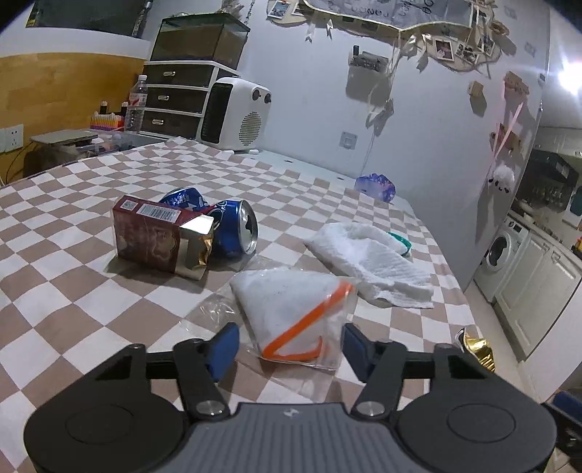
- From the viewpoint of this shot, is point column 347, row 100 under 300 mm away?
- nope
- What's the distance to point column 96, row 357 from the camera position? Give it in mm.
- 134 mm
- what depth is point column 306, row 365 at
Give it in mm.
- 183 mm
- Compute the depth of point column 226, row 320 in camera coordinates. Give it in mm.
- 202 mm
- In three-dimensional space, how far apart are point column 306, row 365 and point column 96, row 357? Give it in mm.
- 144 mm
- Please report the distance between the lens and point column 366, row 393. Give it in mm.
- 67 mm
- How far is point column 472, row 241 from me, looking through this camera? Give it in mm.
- 892 mm
